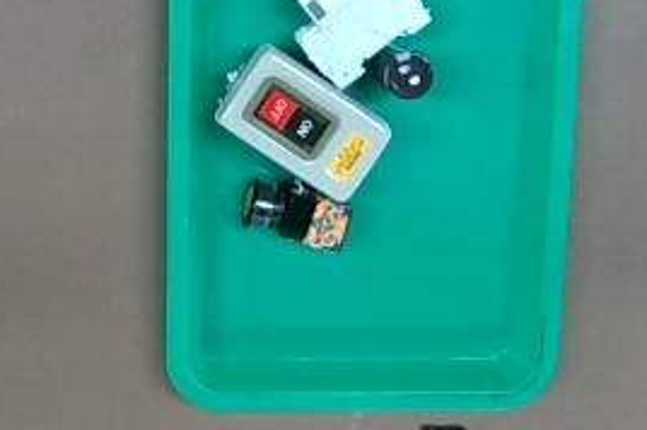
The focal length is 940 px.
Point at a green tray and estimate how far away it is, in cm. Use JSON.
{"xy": [223, 324], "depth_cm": 63.9}
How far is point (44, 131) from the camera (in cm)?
62.2
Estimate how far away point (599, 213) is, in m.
0.642
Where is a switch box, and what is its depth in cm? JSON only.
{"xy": [302, 121], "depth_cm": 56.9}
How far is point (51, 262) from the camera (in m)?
0.633
